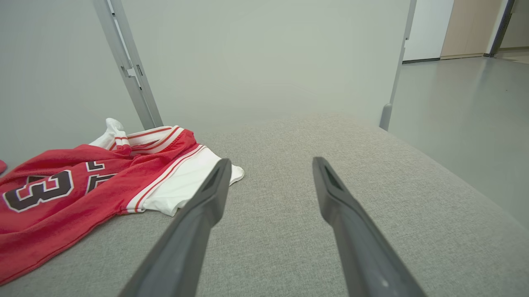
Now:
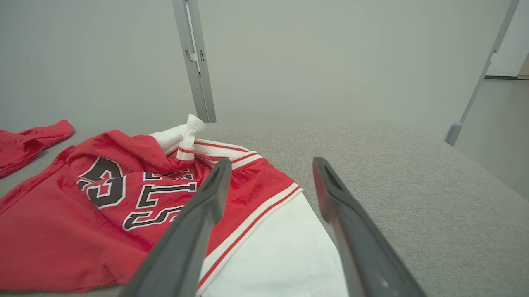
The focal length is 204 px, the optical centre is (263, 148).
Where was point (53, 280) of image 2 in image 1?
out of view
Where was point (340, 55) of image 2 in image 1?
[276, 57]
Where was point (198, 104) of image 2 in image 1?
[144, 119]
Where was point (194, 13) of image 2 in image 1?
[125, 28]
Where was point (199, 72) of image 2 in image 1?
[140, 88]
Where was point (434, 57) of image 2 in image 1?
[356, 50]
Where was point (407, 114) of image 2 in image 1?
[344, 103]
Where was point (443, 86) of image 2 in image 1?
[369, 75]
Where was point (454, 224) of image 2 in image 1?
[369, 188]
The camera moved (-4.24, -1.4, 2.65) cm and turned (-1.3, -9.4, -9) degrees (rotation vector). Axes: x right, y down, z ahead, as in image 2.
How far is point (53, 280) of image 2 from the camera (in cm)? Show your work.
Match in image 1: out of view, so can't triangulate
Depth: about 17.5 cm
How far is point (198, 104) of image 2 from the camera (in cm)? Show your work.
Match in image 1: (144, 119)
Lens distortion: small
Without the rotation = (144, 119) rotated by (1.3, 9.4, 9) degrees = (191, 102)
Shift in x = 191 - 198 = -7 px, too small to triangulate
Depth: about 78.7 cm
